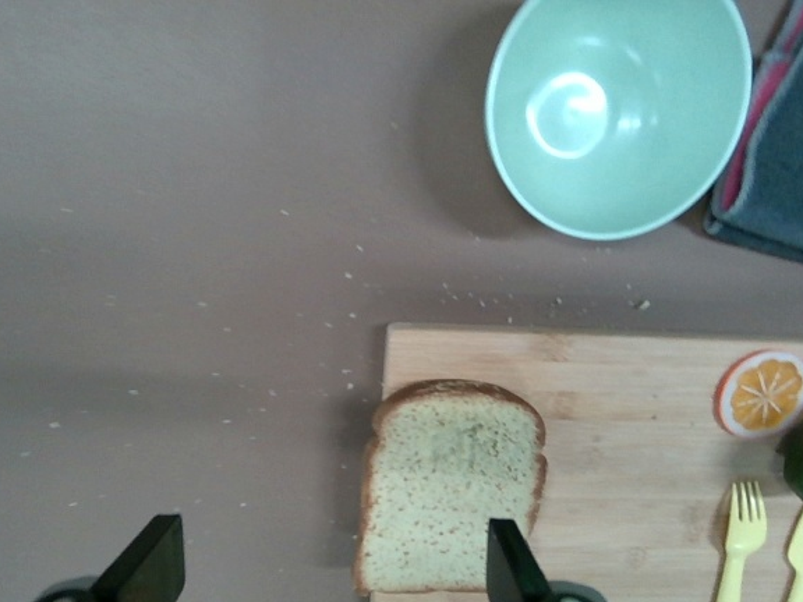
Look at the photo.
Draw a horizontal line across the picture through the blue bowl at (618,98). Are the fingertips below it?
Yes.
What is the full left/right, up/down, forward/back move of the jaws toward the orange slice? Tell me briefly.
That's 249 mm right, 8 mm up and 161 mm forward.
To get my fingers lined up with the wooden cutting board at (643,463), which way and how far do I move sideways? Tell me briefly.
About 183 mm right.
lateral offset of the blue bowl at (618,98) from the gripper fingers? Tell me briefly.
About 136 mm right, I think.
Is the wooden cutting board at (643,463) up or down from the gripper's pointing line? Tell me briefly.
Shift down.
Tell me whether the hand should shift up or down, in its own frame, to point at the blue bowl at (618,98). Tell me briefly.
The gripper should go up.
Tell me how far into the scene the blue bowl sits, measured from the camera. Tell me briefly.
It's roughly 274 mm from the lens.
